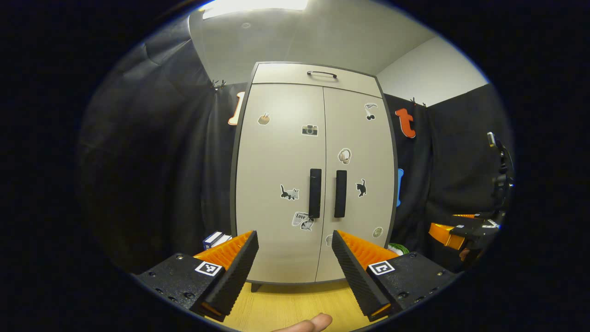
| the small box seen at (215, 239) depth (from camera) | 49.7 cm. |
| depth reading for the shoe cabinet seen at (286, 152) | 40.1 cm. |
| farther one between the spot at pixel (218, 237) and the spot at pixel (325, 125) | The spot at pixel (218, 237). |
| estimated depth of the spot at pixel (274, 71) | 43.1 cm. |
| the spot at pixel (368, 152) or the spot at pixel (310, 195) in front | The spot at pixel (310, 195). |
